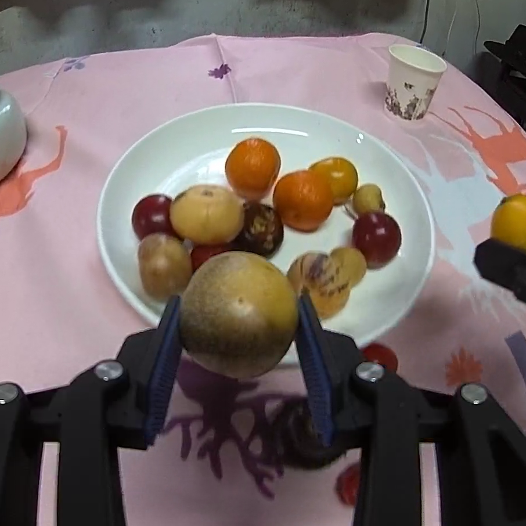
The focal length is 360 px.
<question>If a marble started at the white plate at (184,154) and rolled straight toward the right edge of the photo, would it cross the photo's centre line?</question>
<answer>Yes.</answer>
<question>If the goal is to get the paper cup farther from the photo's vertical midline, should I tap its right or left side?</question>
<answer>Left.</answer>
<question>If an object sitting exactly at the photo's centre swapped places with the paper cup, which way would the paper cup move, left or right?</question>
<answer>Left.</answer>
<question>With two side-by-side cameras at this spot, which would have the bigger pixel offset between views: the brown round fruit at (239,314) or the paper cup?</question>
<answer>The brown round fruit.</answer>
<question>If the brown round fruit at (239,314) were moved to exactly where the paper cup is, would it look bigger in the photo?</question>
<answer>No.</answer>
